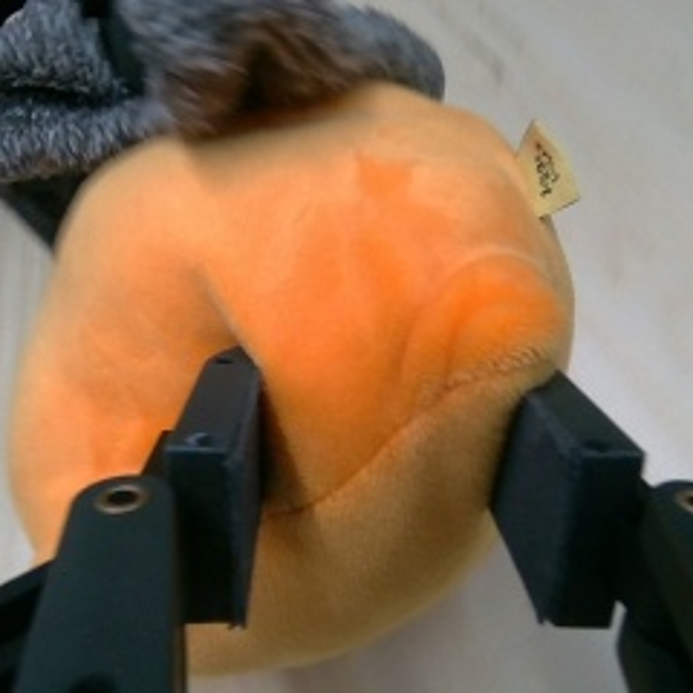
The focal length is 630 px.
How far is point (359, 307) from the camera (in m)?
0.087
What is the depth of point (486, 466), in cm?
8.8
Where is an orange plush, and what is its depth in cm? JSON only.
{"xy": [336, 304], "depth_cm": 8.7}
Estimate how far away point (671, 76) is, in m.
0.314
